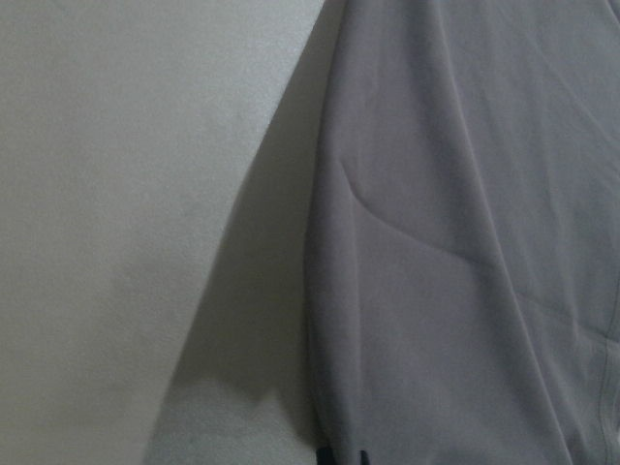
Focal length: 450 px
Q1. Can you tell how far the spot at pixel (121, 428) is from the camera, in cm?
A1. 15.1 cm.

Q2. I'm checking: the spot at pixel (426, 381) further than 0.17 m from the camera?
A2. Yes.

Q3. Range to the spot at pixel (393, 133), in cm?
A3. 22.4 cm.

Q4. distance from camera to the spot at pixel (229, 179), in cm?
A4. 17.7 cm.

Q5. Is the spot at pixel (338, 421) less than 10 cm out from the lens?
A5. No.

